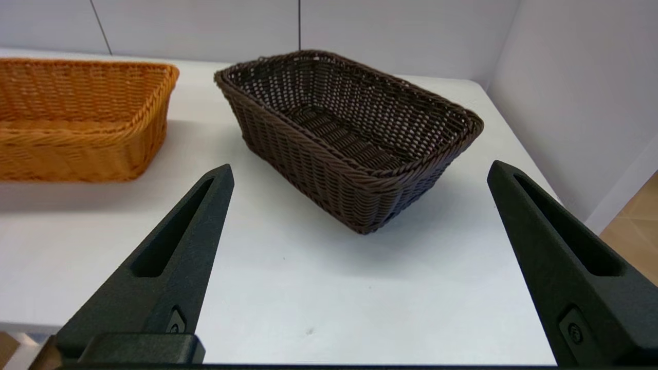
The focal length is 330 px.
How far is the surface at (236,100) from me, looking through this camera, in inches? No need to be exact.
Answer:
15 in
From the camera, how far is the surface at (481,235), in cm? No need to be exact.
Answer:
34 cm
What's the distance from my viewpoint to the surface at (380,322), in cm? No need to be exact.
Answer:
27 cm
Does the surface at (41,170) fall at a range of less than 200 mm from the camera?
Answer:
No
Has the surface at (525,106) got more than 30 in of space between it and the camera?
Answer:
No
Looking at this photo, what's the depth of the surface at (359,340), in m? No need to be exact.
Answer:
0.25 m
